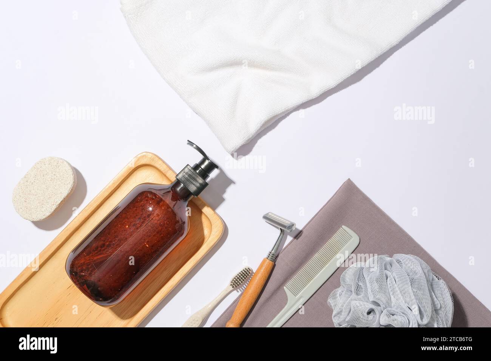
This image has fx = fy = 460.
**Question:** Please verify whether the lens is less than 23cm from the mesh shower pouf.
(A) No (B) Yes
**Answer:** A

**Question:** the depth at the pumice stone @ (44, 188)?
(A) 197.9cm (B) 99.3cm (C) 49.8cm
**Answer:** C

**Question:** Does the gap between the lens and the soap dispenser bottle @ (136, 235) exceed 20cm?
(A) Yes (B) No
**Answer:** A

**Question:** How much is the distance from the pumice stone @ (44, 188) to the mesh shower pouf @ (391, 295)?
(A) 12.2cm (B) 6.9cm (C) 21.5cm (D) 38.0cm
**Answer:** D

